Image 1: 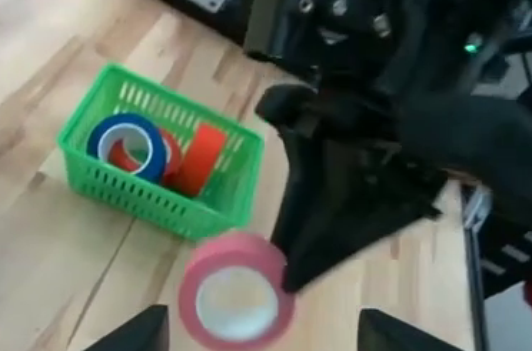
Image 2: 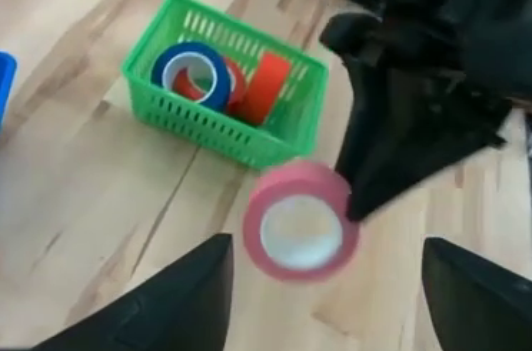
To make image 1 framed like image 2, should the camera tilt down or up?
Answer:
down
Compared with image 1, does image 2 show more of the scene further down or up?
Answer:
down
